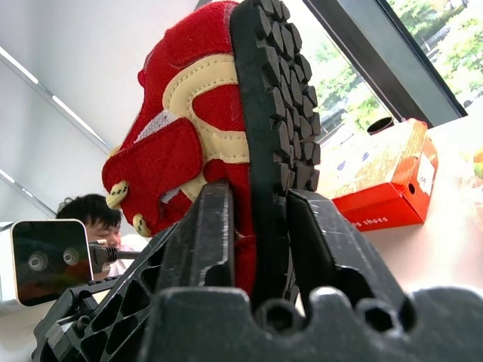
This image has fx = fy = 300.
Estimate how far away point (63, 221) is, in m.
0.174
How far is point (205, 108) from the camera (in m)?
0.110
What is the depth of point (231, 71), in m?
0.104
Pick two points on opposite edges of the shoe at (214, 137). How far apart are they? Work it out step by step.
Physical size ≈ 8.4 cm
Edges: (137, 118), (317, 163)
Size in pixels = √((317 - 137)² + (163 - 118)²) = 186 px
